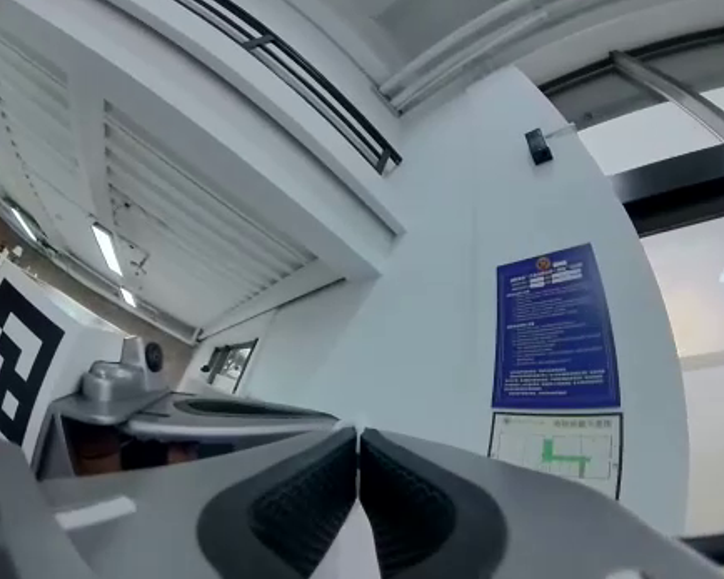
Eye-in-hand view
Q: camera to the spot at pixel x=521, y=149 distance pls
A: 1019 mm.
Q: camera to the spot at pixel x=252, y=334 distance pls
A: 2545 mm.
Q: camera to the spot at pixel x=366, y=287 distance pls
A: 1357 mm.
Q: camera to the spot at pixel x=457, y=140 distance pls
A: 1549 mm.
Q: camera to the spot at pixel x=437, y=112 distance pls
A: 2238 mm.
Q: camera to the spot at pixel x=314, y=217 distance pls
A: 1120 mm.
